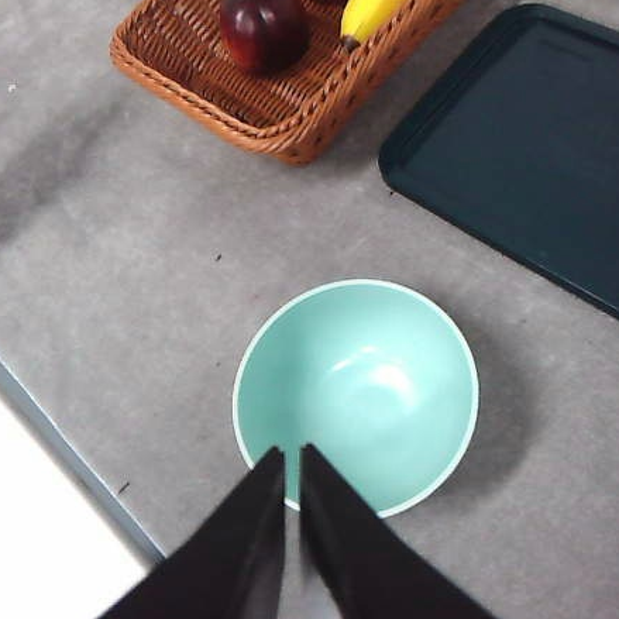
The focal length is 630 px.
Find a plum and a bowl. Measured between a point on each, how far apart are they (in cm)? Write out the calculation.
Plum: at (262, 23), depth ≈ 42.8 cm
Bowl: at (357, 392), depth ≈ 35.8 cm
Gap in the image plane ≈ 24.6 cm
Depth gap = 42.8 - 35.8 = 7.0 cm
Total distance = √(gap in the image plane² + depth gap²) = √(24.6² + 7.0²) = 25.6 cm
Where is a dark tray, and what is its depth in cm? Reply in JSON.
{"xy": [573, 162], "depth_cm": 37.6}
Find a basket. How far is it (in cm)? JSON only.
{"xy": [278, 96], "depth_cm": 46.2}
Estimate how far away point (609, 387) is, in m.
0.322
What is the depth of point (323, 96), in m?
0.377
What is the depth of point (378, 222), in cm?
40.3
